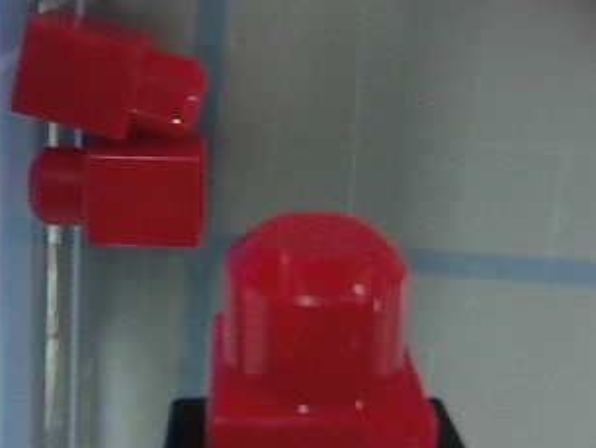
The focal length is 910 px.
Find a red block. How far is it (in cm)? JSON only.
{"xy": [319, 425], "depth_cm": 12.2}
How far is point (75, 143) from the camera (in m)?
0.316
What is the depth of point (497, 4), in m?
0.312
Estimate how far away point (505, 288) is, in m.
0.337
